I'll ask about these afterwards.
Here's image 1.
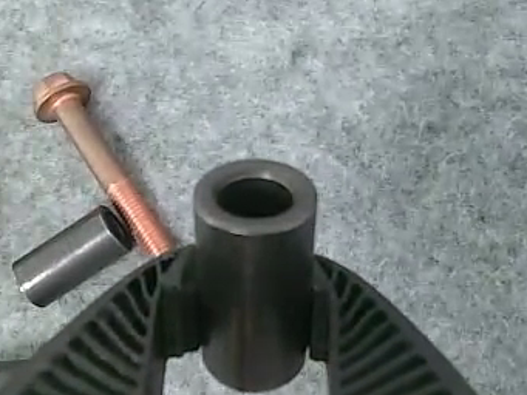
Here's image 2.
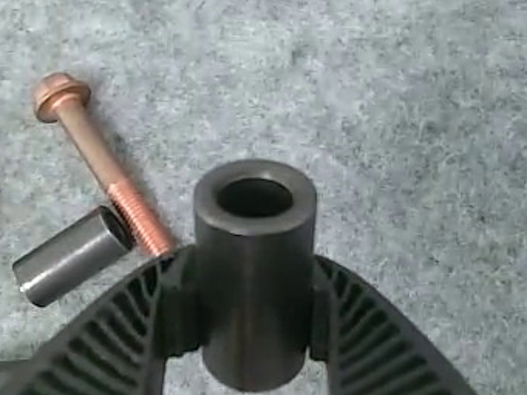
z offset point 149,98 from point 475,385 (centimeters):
4.3
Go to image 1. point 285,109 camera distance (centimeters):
23.7
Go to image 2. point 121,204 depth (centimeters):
23.2
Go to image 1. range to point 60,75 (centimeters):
24.2
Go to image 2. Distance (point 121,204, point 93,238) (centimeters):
1.5
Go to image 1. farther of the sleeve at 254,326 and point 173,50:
point 173,50
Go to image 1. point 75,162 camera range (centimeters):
24.9
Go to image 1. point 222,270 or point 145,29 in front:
point 222,270
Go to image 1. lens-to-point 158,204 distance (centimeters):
23.9
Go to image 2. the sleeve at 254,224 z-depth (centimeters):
11.0
